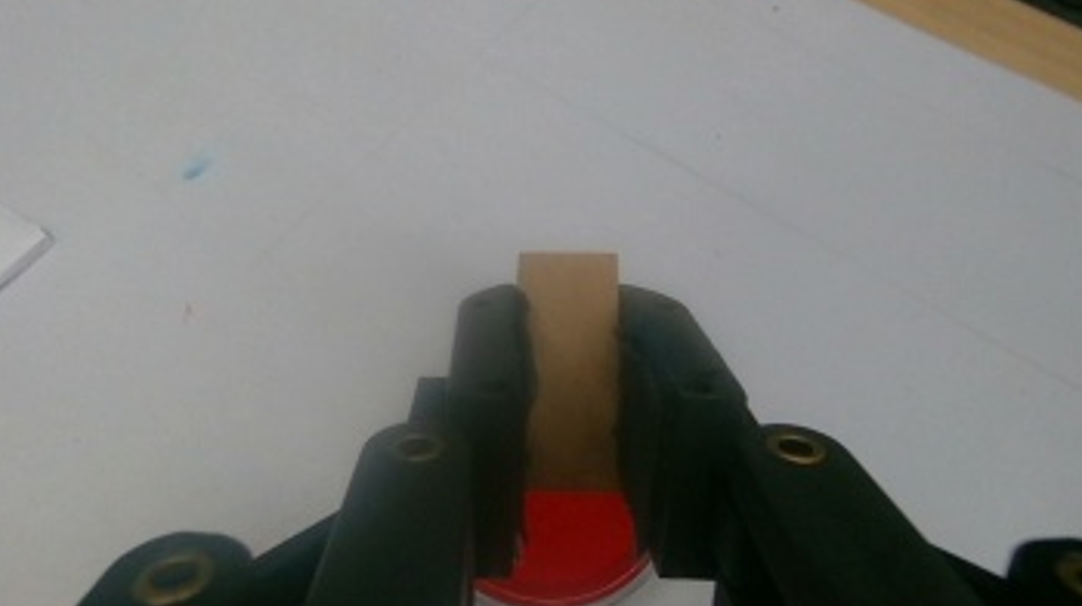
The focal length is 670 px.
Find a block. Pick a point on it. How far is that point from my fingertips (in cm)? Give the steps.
Where the fingertips would meet: pixel (564, 375), depth ~ 11.2 cm
Block: pixel (570, 338), depth ~ 10.2 cm
Forward = object depth - fingertip depth = 10.2 - 11.2 = -1.0 cm
Right of the fingertips ~ 0.0 cm
Down from the fingertips ~ -0.6 cm
Distance = sqrt(forward**2 + right**2 + down**2) = sqrt((-1.0)**2 + 0.0**2 + (-0.6)**2) = 1.2 cm
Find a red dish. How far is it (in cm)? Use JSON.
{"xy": [567, 548], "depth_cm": 18.1}
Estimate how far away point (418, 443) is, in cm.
7.5
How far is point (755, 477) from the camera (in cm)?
6.9
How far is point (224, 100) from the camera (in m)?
0.263
